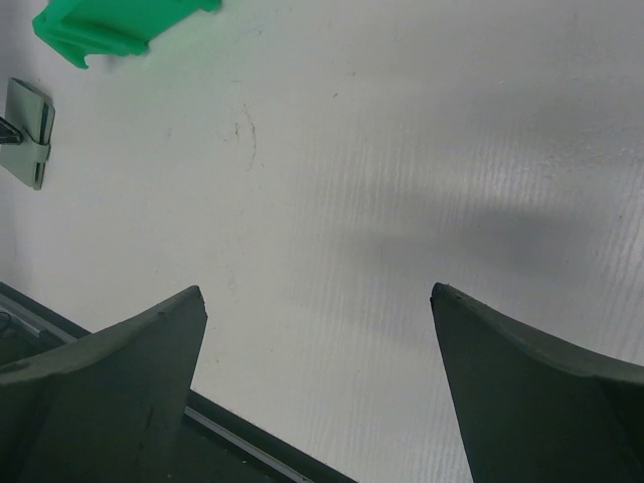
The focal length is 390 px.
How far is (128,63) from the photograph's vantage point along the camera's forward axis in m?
0.35

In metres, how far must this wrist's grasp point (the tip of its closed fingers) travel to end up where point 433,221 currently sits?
0.10

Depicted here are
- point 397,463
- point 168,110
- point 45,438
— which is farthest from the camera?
point 168,110

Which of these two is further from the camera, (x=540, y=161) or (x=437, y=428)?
(x=437, y=428)

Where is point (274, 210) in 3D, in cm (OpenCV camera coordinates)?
(-3.5, -2.6, 28.1)

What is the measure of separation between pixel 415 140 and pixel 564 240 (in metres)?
0.09

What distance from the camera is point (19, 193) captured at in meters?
0.49

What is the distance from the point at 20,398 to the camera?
57 millimetres

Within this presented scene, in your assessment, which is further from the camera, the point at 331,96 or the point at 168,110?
the point at 168,110

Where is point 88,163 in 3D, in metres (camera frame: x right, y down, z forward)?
(-0.242, -0.086, 0.400)

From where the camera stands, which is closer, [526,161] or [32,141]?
[526,161]

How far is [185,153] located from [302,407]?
0.22 m

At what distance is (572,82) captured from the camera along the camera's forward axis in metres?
0.18

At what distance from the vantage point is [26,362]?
0.07m

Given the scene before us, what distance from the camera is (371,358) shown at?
0.25m

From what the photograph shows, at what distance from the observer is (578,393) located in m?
0.07

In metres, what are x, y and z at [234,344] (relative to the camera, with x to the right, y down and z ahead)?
(-0.072, 0.079, 0.319)

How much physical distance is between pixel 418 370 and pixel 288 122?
181 millimetres

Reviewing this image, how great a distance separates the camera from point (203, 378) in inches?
13.56

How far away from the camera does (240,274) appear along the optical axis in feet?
1.00

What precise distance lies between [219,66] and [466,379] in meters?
0.27

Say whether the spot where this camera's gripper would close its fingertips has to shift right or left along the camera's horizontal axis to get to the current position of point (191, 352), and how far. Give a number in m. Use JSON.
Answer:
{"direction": "left", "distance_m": 0.042}

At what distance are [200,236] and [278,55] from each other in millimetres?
153

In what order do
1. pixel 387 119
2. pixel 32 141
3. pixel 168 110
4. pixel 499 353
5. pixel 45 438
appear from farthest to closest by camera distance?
1. pixel 32 141
2. pixel 168 110
3. pixel 387 119
4. pixel 499 353
5. pixel 45 438

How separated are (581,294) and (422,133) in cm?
11.5

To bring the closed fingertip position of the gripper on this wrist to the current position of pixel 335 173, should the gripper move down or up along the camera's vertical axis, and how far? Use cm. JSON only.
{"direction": "up", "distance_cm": 6.4}

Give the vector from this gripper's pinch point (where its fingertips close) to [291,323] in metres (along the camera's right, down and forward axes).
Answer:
(-0.022, 0.038, 0.136)
